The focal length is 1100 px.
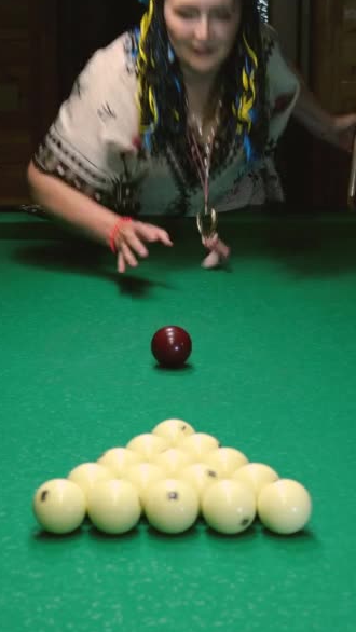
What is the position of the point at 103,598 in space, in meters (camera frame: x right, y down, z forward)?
(-0.06, 0.22, 0.88)

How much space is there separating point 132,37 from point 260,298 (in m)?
0.74

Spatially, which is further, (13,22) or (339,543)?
(13,22)

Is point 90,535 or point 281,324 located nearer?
point 90,535

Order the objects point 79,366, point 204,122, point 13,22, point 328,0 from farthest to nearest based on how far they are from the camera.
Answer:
point 13,22 → point 328,0 → point 204,122 → point 79,366

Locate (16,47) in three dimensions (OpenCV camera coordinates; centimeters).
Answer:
(-84, -139, 574)

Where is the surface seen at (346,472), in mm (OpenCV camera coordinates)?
(182, 170, 1193)

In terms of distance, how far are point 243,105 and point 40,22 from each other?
131 inches

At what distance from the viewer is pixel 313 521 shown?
1.06 metres

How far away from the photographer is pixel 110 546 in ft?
3.30

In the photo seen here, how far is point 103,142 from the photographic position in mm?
2428

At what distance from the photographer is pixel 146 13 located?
2443mm

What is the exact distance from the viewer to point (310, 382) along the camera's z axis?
157cm

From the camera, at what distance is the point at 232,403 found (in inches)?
57.6

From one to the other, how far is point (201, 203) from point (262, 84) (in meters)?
0.35

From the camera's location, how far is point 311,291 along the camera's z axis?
2.17 m

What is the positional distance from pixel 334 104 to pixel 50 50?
1761mm

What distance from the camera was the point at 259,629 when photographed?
82 cm

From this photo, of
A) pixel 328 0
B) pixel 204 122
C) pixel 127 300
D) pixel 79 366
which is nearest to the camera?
pixel 79 366

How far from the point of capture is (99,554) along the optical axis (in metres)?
0.98

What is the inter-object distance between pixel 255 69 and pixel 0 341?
3.40ft

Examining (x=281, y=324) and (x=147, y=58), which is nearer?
(x=281, y=324)

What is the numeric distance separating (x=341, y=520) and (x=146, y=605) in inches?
10.6
